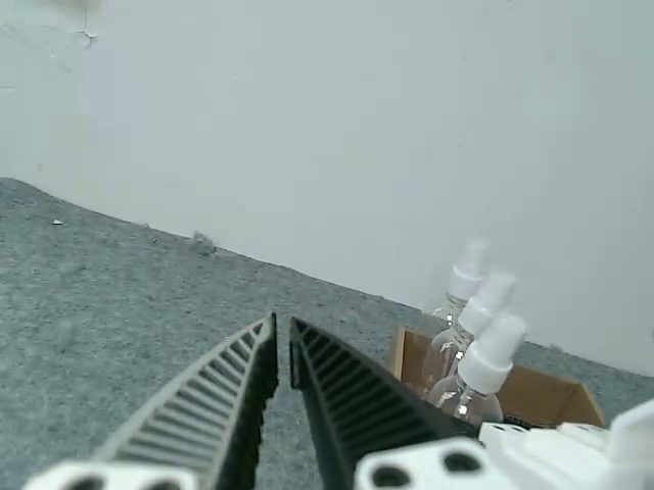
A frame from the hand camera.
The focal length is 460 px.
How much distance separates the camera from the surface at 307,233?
506 mm
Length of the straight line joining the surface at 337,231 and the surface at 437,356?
223 mm
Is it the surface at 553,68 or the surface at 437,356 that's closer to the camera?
the surface at 437,356
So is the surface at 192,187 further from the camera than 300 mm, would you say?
yep
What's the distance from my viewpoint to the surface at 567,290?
482 mm
